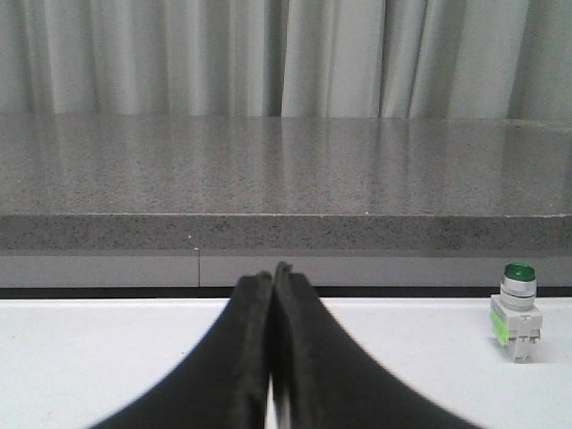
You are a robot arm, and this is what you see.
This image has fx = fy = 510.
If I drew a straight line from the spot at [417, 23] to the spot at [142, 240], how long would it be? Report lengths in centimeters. 80.7
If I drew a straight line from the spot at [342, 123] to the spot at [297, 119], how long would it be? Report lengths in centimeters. 9.9
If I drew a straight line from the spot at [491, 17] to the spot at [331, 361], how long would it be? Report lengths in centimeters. 118.4
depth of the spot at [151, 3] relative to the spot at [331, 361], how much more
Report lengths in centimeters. 95.7
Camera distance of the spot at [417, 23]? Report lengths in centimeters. 105.7
